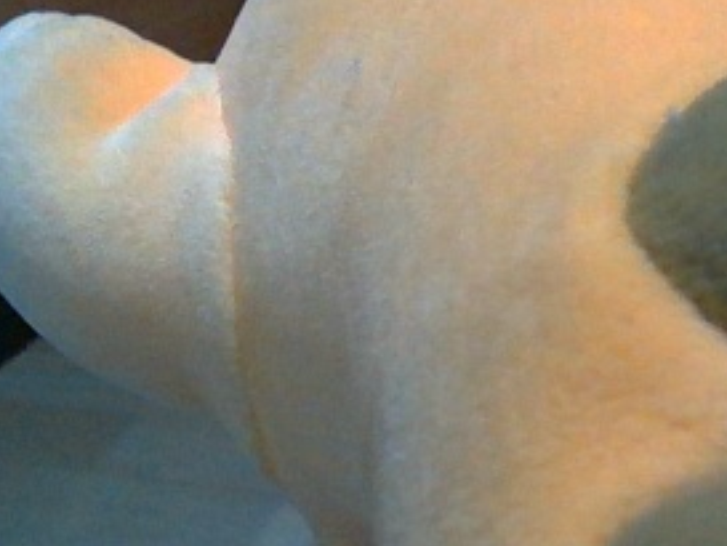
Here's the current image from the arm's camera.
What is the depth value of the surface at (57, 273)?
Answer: 5 in.
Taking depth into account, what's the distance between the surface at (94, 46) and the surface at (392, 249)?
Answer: 3 in.
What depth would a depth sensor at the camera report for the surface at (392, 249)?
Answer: 3 in.
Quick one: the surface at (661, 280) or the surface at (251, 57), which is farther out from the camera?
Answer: The surface at (251, 57).
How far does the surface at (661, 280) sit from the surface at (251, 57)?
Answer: 3 in.
